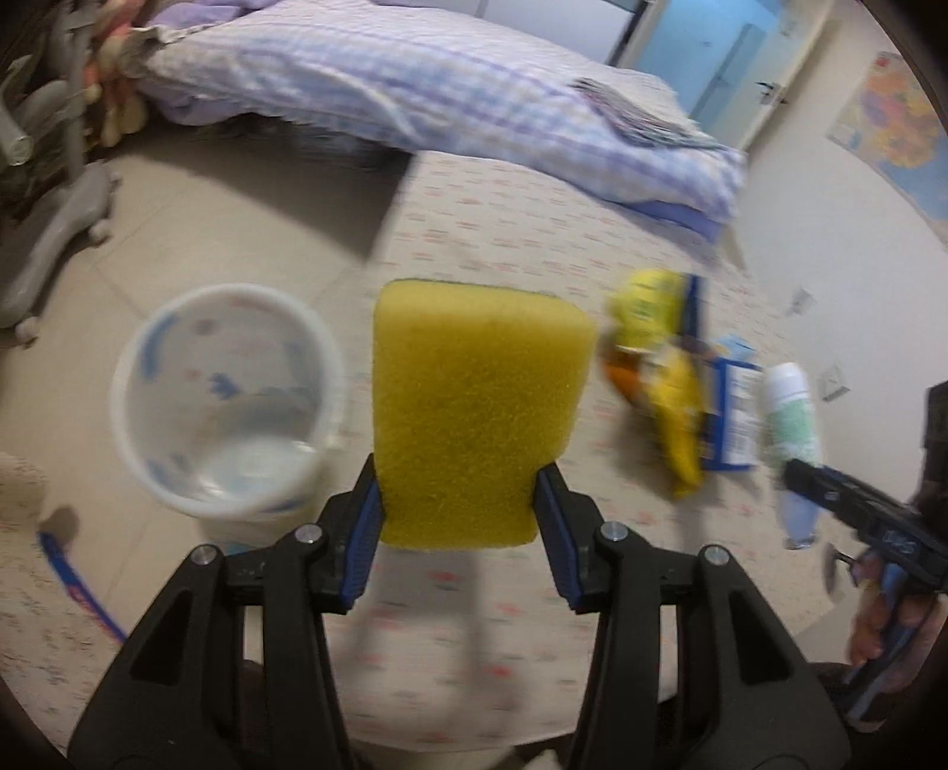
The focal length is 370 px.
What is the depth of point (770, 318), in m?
0.488
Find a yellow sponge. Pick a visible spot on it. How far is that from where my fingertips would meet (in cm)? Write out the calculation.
Where the fingertips would meet: at (459, 468), depth ~ 13.1 cm
Yellow sponge: at (479, 372), depth ~ 9.0 cm
Ahead = object depth - fingertip depth = 9.0 - 13.1 = -4.1 cm
Right of the fingertips ~ 0.5 cm
Down from the fingertips ~ -3.5 cm
Straight-line distance = sqrt(ahead**2 + right**2 + down**2) = sqrt((-4.1)**2 + 0.5**2 + (-3.5)**2) = 5.4 cm
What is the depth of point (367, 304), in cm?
28.1
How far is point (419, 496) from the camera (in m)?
0.101
